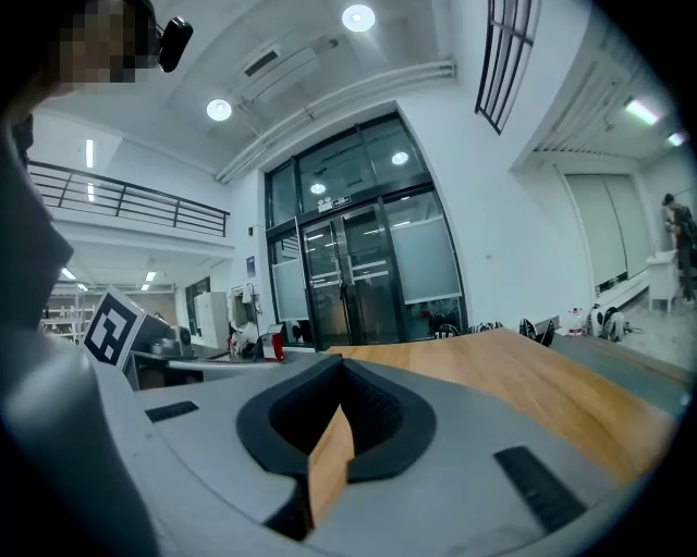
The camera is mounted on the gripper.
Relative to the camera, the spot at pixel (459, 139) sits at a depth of 1.77 m.
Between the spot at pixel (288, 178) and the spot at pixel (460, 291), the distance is 4.12 m.
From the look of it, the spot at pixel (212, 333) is 3.26 m from the camera.
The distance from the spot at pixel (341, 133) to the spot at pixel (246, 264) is 3.54 m.
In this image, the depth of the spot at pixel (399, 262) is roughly 2.43 m.
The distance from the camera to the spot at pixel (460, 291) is 2.08 m.
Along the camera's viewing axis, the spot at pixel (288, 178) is 3.43 m out.
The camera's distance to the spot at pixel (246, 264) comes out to 3.31 m.
